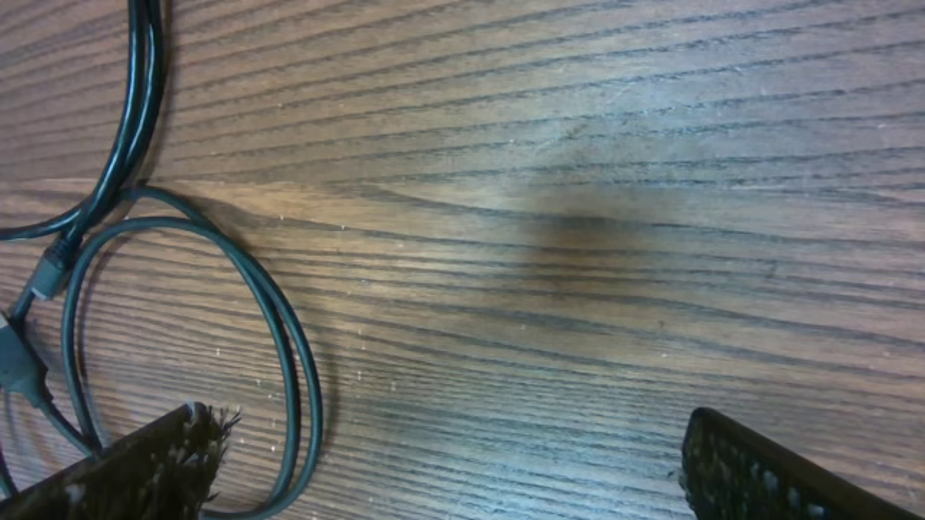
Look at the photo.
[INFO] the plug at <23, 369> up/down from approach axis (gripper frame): 5.5cm down
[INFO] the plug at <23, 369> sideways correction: 18.6cm left
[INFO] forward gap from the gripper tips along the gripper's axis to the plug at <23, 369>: 8.8cm
